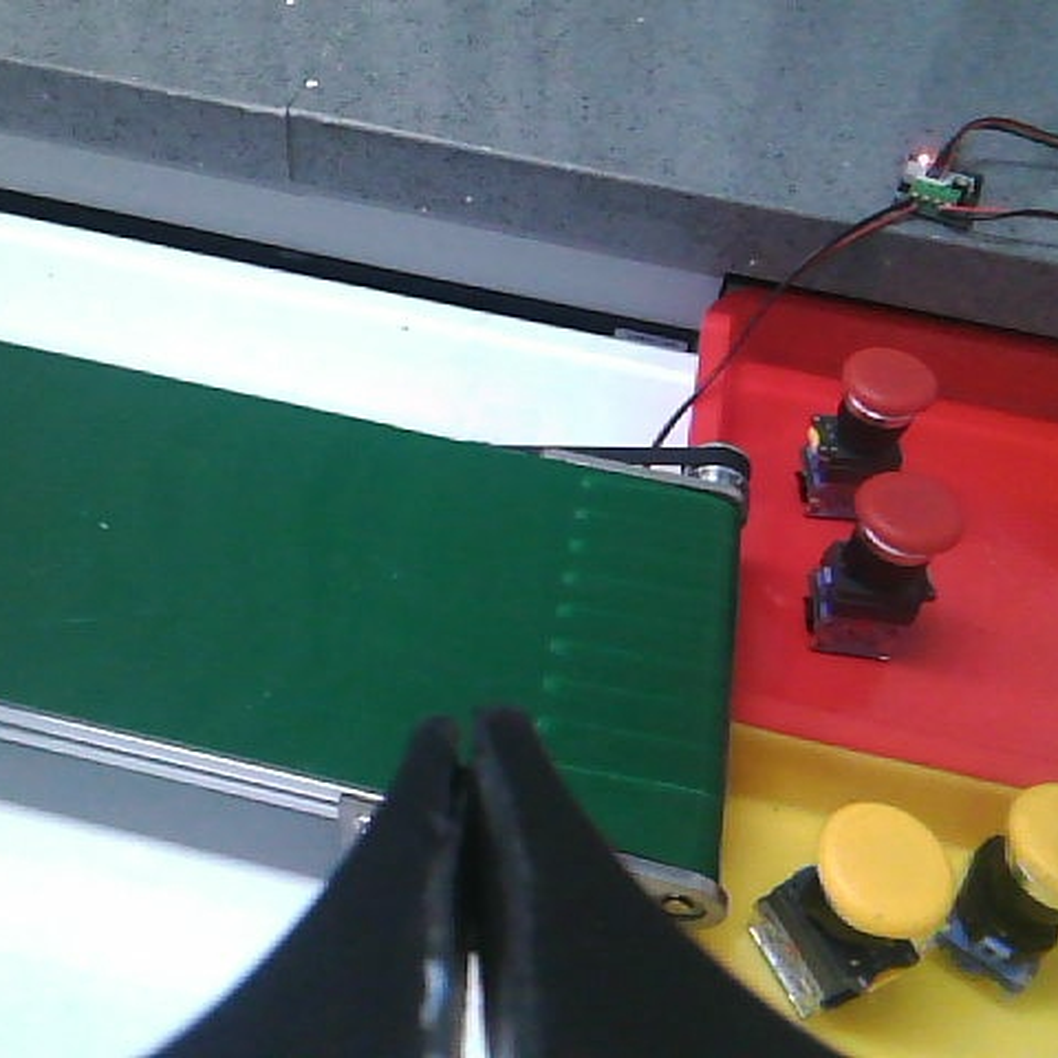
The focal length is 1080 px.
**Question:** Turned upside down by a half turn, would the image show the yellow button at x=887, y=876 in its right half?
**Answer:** No

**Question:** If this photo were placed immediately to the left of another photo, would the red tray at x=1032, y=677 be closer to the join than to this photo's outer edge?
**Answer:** Yes

